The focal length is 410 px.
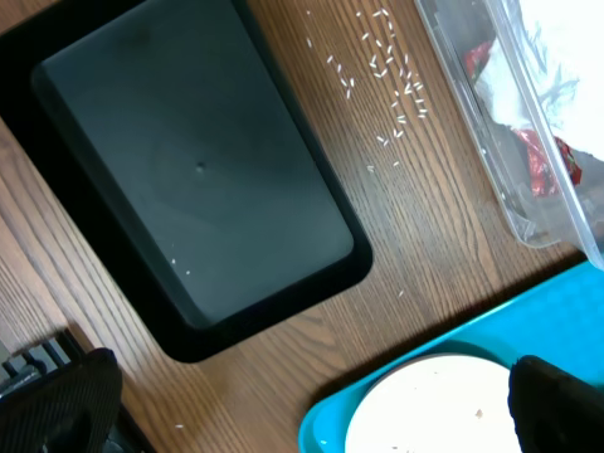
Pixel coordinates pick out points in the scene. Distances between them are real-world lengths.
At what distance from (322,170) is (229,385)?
0.22 metres

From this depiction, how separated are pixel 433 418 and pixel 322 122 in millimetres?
293

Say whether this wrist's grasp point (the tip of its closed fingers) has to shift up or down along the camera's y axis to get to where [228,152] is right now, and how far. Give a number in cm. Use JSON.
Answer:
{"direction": "up", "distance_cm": 9.3}

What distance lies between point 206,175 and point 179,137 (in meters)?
0.04

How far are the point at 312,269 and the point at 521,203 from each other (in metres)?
0.19

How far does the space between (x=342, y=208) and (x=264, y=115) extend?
98 mm

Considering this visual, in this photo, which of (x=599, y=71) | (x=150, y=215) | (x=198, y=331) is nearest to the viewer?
(x=599, y=71)

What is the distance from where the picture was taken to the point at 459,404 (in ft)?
1.24

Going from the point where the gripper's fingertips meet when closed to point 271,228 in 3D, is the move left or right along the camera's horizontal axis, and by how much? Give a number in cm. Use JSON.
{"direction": "left", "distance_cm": 2.8}

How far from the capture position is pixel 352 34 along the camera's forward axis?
31.3cm

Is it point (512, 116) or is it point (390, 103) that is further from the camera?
point (390, 103)

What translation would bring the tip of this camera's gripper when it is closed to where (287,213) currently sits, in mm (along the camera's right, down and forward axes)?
(-15, -45, 247)

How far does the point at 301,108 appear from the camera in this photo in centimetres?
32.5

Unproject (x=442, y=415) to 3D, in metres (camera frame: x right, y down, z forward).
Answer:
(0.134, 0.180, 0.382)

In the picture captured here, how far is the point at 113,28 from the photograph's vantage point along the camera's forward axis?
0.31m

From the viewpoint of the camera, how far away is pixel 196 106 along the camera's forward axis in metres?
0.32

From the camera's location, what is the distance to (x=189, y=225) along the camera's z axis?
34.4 centimetres

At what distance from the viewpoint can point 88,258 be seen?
351 mm

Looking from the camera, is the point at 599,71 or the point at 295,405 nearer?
the point at 599,71

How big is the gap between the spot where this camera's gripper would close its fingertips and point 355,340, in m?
0.29

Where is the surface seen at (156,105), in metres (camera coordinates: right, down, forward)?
(-0.113, -0.095, 0.322)

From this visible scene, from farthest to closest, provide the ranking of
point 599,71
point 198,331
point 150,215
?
point 198,331 > point 150,215 > point 599,71

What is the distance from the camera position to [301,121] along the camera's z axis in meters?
0.33

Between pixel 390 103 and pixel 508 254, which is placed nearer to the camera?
pixel 390 103

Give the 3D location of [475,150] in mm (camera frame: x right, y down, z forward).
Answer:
(144, -63, 334)

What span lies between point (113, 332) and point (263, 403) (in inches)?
5.91

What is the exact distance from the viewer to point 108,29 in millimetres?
309
